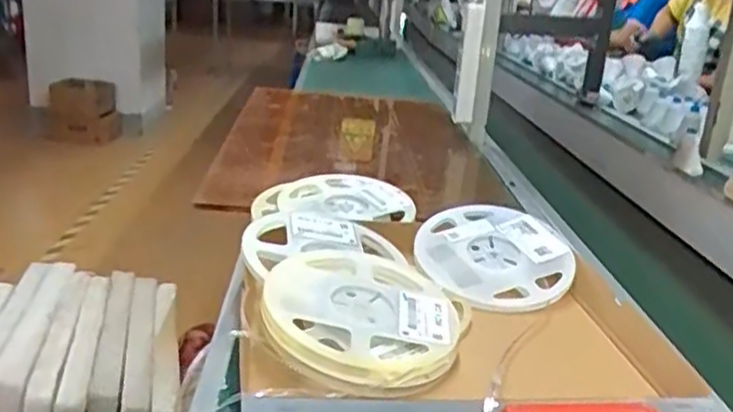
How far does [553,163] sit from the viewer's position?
1.53 metres

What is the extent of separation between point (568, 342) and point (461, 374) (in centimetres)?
17.4

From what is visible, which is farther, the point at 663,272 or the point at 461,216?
the point at 663,272

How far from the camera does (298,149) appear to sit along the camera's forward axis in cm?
127.0

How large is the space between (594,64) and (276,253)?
105.6 centimetres

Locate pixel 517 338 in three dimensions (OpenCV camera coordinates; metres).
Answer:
(0.142, 0.125, 0.668)

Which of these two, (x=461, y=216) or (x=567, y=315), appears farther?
(x=461, y=216)

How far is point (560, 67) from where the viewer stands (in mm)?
2786

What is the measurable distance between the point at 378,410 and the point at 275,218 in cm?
34.0

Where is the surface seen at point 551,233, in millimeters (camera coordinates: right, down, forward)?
(219, 33, 843)

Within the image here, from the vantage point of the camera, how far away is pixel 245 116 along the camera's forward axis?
1.65 metres

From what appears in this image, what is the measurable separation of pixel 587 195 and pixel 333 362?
111.7cm

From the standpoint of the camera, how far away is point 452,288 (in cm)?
74.2

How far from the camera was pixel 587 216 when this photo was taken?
1571 mm

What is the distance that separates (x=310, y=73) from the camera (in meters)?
2.85

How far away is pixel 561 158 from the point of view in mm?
1523

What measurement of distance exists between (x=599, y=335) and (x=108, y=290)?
78.2cm

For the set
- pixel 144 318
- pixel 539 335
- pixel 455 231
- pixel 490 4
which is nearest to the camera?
pixel 539 335

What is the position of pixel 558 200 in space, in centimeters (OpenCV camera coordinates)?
(42.0, -1.1, 155.4)

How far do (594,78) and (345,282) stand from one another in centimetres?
106.0

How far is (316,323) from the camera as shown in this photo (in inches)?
23.73

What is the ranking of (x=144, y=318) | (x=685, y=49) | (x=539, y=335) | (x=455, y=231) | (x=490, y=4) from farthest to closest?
1. (x=685, y=49)
2. (x=490, y=4)
3. (x=144, y=318)
4. (x=455, y=231)
5. (x=539, y=335)

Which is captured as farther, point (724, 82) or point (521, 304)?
point (724, 82)
